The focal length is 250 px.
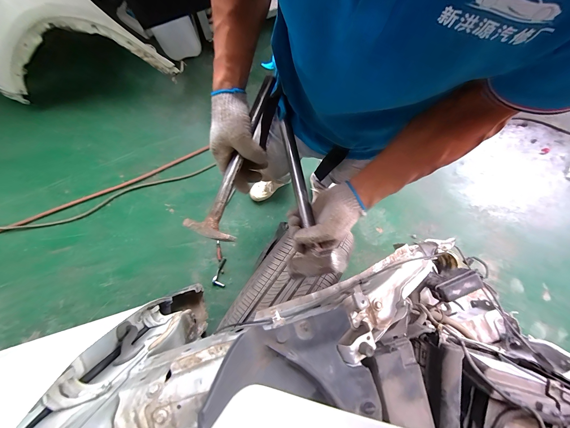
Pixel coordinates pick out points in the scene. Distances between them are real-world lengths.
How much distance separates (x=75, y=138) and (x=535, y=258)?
2.554 meters

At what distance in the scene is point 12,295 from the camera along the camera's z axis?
1252 mm

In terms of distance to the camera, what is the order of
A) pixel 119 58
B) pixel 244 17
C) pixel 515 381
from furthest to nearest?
pixel 119 58, pixel 515 381, pixel 244 17

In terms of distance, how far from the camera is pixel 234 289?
1295 millimetres

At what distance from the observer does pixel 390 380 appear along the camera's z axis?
42.5 cm

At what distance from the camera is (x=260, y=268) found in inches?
28.27

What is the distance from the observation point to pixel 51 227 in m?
1.283

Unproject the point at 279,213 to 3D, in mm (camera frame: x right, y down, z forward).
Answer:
(-31, -5, 1352)

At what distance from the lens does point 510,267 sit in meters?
1.330

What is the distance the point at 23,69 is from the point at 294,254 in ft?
5.383

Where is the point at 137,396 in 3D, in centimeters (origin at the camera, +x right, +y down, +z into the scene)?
(-23.2, 28.7, 38.8)

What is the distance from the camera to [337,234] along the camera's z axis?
15.88 inches

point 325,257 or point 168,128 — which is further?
point 168,128

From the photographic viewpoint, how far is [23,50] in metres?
1.113

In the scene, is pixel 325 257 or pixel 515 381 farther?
pixel 515 381

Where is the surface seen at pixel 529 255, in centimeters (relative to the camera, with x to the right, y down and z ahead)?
(131.9, 22.4, 133.2)

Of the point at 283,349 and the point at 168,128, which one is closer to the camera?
the point at 283,349

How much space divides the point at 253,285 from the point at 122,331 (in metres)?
0.356

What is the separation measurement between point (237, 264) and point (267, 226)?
10.00 inches

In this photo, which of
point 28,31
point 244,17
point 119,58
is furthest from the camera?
point 119,58

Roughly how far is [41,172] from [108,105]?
49.5 centimetres

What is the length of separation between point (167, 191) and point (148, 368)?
1.054 metres

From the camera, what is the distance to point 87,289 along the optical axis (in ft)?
4.134
